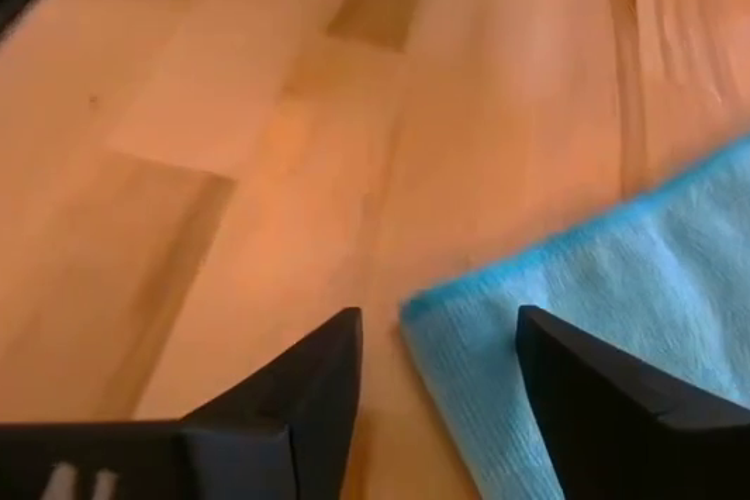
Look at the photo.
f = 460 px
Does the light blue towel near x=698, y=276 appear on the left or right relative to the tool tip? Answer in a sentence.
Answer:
In the photo, the light blue towel near x=698, y=276 is found to the right of the gripper.
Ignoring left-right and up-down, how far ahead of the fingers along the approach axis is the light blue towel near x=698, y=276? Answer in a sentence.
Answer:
Along the tool axis, the light blue towel near x=698, y=276 sits beyond the tool tip by 3.2 centimeters.
